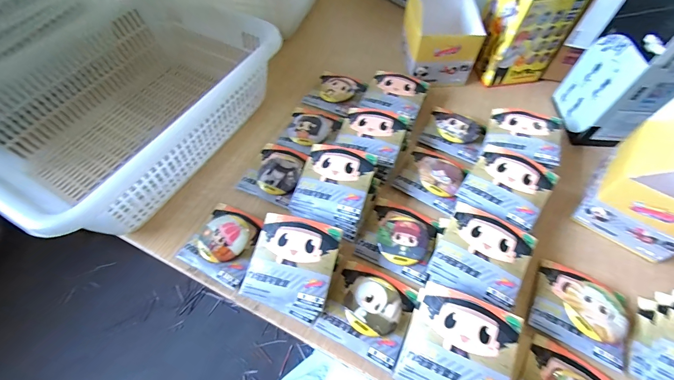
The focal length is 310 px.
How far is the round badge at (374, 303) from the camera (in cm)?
31.5
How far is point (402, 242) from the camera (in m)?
0.34
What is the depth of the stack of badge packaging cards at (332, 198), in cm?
36.8
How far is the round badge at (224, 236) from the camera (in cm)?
35.4
